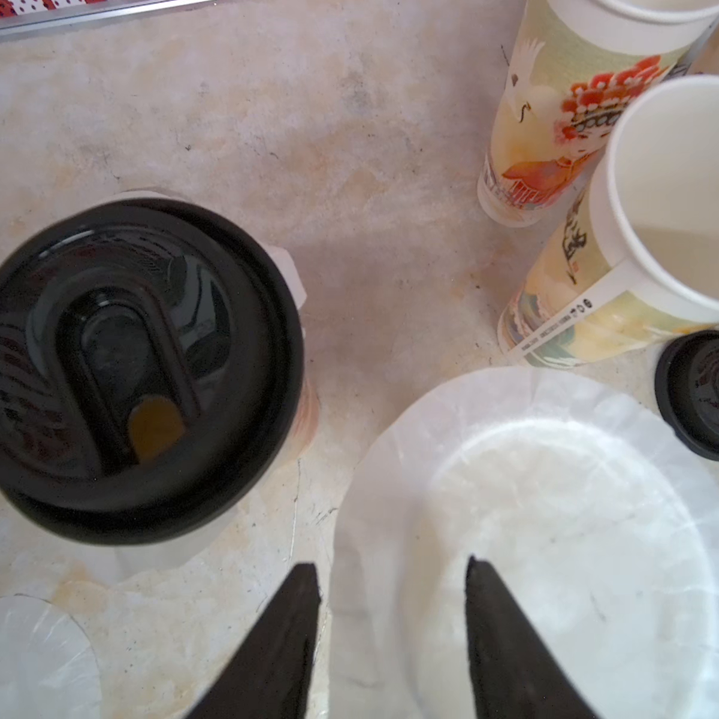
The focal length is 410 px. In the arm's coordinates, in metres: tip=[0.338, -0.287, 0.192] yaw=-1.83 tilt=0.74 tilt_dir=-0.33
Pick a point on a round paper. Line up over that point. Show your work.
Round paper: at (5, 662)
Spot straight below the gripper: (386, 572)
Offset right in the picture ≈ -0.218 m
Offset up in the picture ≈ -0.075 m
Picture right, in the arm's axes = (cos(yaw), sin(yaw)) = (cos(-1.83), sin(-1.83)) = (-0.256, -0.967)
Picture up, in the arm's axes = (-sin(yaw), cos(yaw)) = (0.967, -0.256)
Move = offset right × picture right + offset up × picture up = -0.218 × (-0.256, -0.967) + (-0.075) × (0.967, -0.256) = (-0.017, 0.230) m
Goal = tip + move = (0.338, -0.287) + (-0.017, 0.230) = (0.321, -0.057) m
Length of the move = √((-0.017)² + 0.230²) = 0.231 m
Already lined up (within 0.02 m)? 0.231 ≥ 0.02, so no
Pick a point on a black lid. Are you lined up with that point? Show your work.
Black lid: at (137, 310)
Spot straight below the gripper: (386, 572)
Offset right in the picture ≈ -0.062 m
Offset up in the picture ≈ 0.060 m
Picture right, in the arm's axes = (cos(yaw), sin(yaw)) = (cos(-1.83), sin(-1.83)) = (-0.256, -0.967)
Picture up, in the arm's axes = (-sin(yaw), cos(yaw)) = (0.967, -0.256)
Move = offset right × picture right + offset up × picture up = -0.062 × (-0.256, -0.967) + 0.060 × (0.967, -0.256) = (0.074, 0.045) m
Goal = tip + move = (0.338, -0.287) + (0.074, 0.045) = (0.412, -0.242) m
Length of the move = √(0.074² + 0.045²) = 0.087 m
Lined up (within 0.02 m)? 0.087 ≥ 0.02, so no
